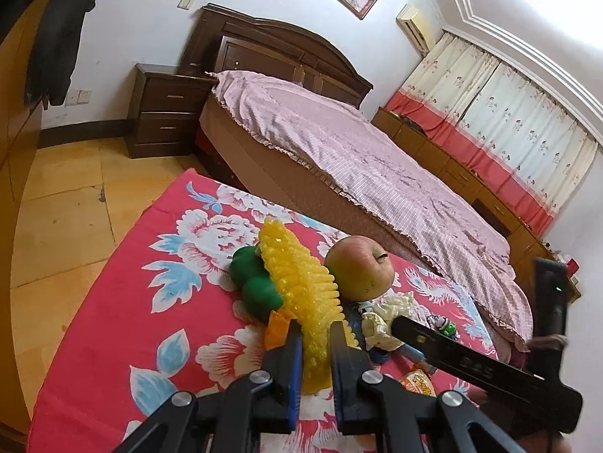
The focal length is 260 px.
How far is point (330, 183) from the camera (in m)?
0.85
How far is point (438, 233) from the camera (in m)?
0.79
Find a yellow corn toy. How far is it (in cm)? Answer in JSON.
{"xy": [305, 285], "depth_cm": 12.3}
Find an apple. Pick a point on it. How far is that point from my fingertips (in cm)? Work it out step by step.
Where the fingertips would meet: pixel (319, 328), depth ≈ 13.1 cm
Apple: pixel (359, 263), depth ≈ 24.3 cm
Ahead = object depth - fingertip depth = 24.3 - 13.1 = 11.2 cm
Right of the fingertips ≈ 3.8 cm
Down from the fingertips ≈ -3.3 cm
Distance = sqrt(ahead^2 + right^2 + down^2) = sqrt(11.2^2 + 3.8^2 + (-3.3)^2) = 12.3 cm
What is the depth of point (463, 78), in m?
2.33
